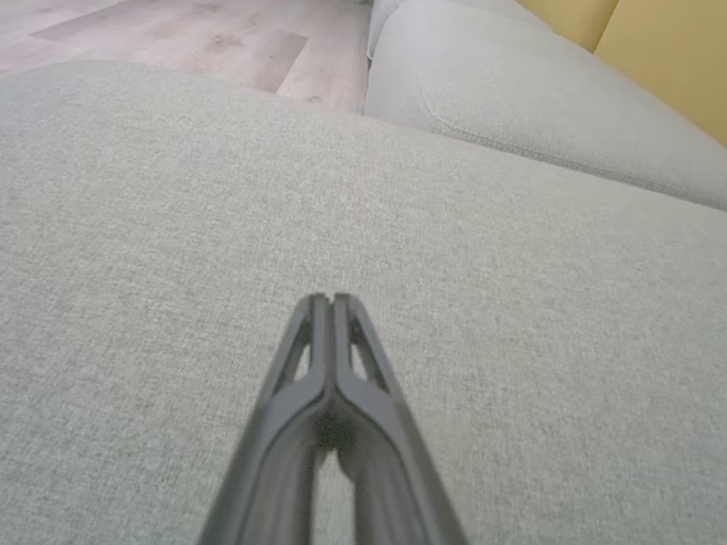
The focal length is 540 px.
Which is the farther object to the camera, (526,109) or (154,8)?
(154,8)

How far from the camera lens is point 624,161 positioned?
0.677 meters

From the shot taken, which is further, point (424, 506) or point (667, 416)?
point (667, 416)

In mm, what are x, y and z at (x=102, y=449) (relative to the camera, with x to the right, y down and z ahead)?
(-83, 56, 165)

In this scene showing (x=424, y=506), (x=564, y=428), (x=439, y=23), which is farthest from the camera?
(x=439, y=23)

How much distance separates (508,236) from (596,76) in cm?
85.9

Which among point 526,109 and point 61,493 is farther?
point 526,109

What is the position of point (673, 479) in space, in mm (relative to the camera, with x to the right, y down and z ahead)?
(119, 80, 212)

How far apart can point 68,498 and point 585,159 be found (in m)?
0.653

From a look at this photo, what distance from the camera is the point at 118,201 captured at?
259 millimetres

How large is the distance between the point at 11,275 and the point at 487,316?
0.676 ft

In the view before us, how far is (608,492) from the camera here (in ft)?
0.658

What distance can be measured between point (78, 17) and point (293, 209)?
6.162 ft

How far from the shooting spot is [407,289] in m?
0.258

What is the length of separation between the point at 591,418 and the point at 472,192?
181mm

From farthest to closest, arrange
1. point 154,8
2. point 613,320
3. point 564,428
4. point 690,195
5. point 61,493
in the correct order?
1. point 154,8
2. point 690,195
3. point 613,320
4. point 564,428
5. point 61,493

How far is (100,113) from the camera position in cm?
34.4

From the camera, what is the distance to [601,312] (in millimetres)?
283

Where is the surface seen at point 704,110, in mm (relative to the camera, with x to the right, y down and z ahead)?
(646, -308, 1048)

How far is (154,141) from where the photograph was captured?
320 mm

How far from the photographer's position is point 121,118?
0.343 meters

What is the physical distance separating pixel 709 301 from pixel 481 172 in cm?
16.8

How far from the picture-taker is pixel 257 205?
0.930 ft
